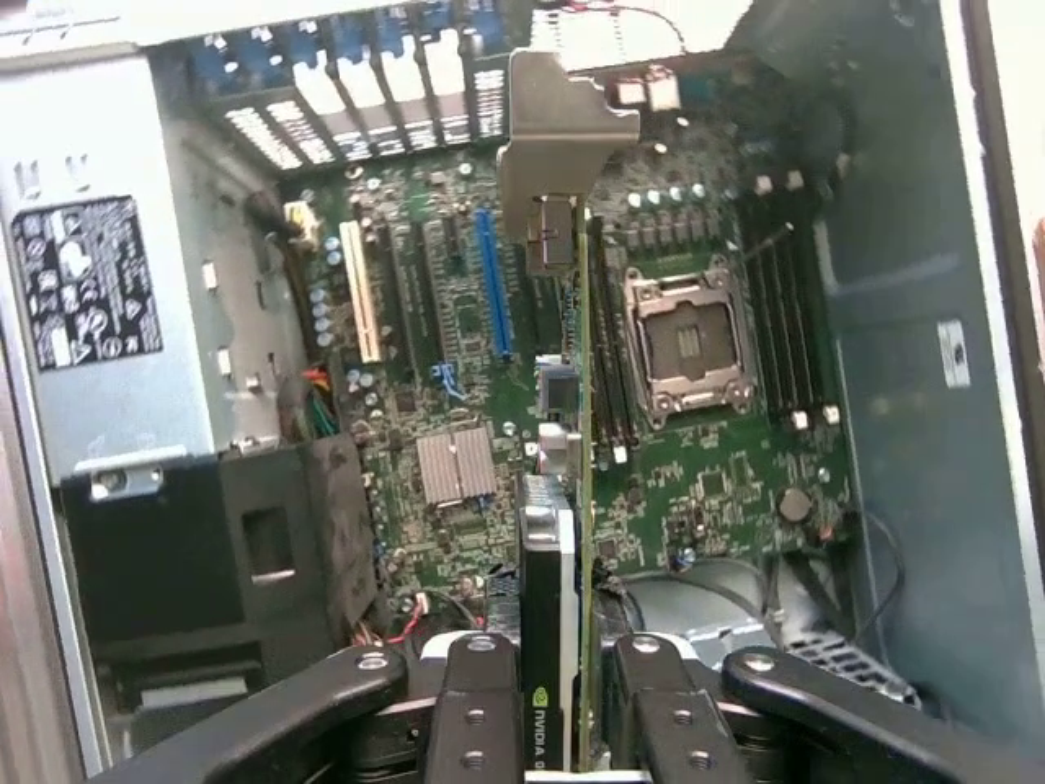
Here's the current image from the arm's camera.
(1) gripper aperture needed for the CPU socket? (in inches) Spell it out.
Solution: three inches
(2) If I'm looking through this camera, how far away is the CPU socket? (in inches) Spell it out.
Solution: sixteen inches
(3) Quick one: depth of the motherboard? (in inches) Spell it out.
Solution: sixteen inches
